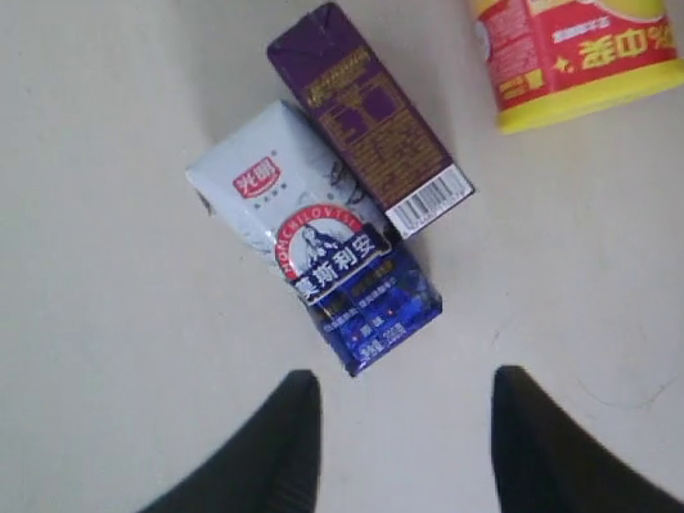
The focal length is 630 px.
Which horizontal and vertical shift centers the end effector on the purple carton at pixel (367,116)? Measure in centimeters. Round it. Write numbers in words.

one centimetre left and four centimetres up

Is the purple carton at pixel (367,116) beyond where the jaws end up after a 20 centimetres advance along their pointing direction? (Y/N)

N

